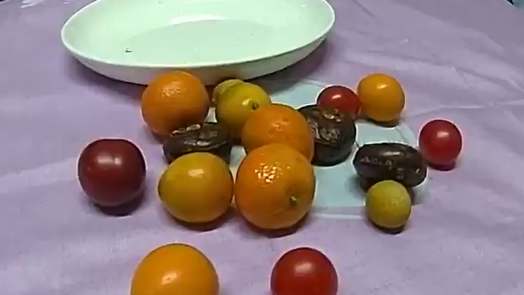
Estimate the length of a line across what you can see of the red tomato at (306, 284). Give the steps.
Actual span ≈ 2.8 cm
Opposite edges: (270, 284), (337, 284)
Apparent span = 337 - 270 = 67 px
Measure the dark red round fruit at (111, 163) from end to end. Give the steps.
Actual span ≈ 3.7 cm
Opposite edges: (111, 139), (111, 206)
Apparent span = 206 - 139 = 67 px
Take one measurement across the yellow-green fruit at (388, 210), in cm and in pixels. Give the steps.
Actual span ≈ 2.5 cm
Opposite edges: (388, 180), (388, 229)
Apparent span = 229 - 180 = 49 px
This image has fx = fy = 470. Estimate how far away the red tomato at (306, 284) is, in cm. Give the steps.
Distance from the camera = focal length * actual span / apparent span = 470 * 2.8 / 67 = 19.6 cm
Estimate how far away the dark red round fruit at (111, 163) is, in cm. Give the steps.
Distance from the camera = focal length * actual span / apparent span = 470 * 3.7 / 67 = 26.0 cm
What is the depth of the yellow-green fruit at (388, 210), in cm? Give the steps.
Distance from the camera = focal length * actual span / apparent span = 470 * 2.5 / 49 = 24.0 cm
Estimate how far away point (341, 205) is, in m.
0.253
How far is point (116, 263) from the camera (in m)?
0.230
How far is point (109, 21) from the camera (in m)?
0.457
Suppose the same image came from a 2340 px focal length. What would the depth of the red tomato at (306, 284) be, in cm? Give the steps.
Distance from the camera = focal length * actual span / apparent span = 2340 * 2.8 / 67 = 97.8 cm
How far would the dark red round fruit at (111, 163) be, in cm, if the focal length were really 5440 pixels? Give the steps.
Distance from the camera = focal length * actual span / apparent span = 5440 * 3.7 / 67 = 300.4 cm
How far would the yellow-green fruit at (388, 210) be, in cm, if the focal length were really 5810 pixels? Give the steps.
Distance from the camera = focal length * actual span / apparent span = 5810 * 2.5 / 49 = 296.4 cm
